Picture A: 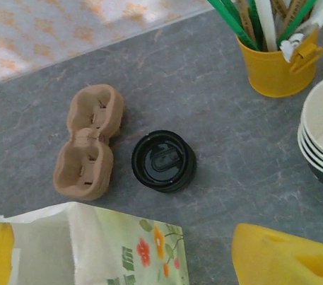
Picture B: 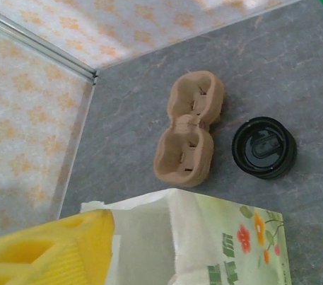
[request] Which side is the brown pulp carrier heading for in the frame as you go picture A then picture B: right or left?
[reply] Right.
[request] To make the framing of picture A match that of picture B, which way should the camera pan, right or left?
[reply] Left.
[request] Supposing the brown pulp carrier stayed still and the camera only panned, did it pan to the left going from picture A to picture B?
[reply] Yes.
